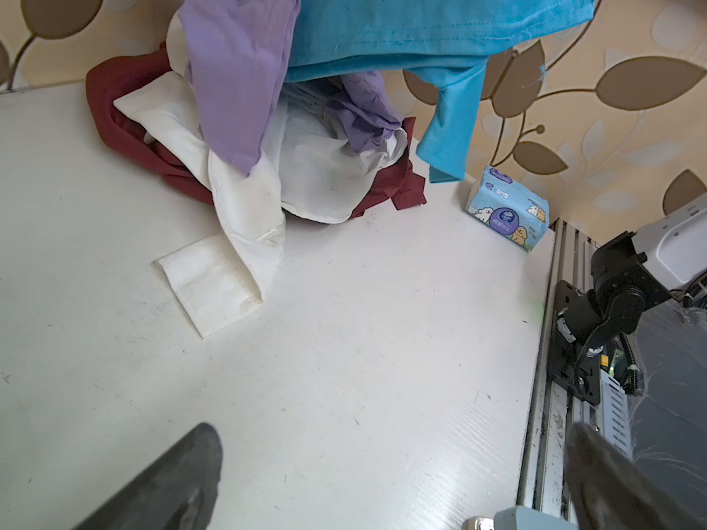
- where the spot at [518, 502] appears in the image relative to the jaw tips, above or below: Below
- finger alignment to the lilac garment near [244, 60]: 6 in left / 3 in up
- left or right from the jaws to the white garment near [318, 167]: Left
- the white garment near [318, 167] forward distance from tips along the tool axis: 14 in
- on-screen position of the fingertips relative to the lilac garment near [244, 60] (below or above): Below
